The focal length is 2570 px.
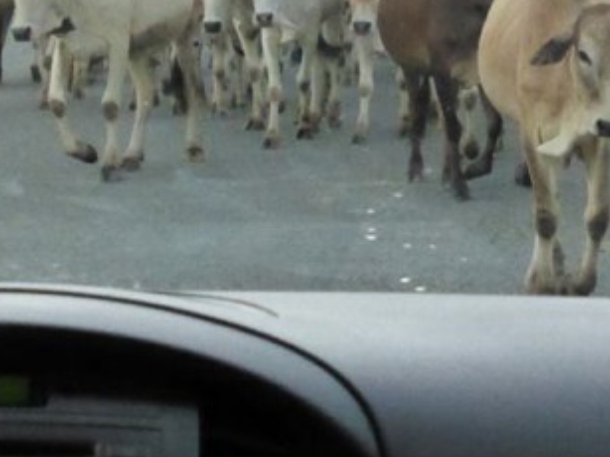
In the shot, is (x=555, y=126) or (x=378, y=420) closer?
(x=378, y=420)

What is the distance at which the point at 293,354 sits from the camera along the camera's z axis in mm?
3102

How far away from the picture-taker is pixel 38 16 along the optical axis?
17547 millimetres

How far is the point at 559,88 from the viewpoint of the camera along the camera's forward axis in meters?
12.2

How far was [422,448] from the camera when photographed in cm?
299

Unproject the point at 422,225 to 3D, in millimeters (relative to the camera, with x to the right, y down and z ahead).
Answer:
(552, -14, 12194)

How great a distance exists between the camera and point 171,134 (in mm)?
18254

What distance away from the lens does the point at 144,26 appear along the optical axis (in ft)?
60.5

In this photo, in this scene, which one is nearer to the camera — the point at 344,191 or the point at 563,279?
the point at 563,279

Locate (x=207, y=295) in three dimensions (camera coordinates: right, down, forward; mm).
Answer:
(-136, 93, 3592)

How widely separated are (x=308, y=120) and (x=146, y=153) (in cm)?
218

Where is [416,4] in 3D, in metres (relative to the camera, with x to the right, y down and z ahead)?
(0.72, -1.45, 16.76)

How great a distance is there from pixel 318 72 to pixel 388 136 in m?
2.11

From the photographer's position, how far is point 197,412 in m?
3.00

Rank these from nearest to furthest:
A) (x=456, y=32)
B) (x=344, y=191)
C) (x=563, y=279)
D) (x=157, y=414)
(x=157, y=414) < (x=563, y=279) < (x=344, y=191) < (x=456, y=32)

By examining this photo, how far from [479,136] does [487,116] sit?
31.9 inches

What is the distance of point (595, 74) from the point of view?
11816mm

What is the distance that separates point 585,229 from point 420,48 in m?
5.17

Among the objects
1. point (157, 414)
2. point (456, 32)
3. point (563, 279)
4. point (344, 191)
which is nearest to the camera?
point (157, 414)

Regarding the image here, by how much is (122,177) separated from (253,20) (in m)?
6.00

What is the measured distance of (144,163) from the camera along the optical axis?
51.5 ft

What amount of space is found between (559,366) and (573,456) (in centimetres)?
21
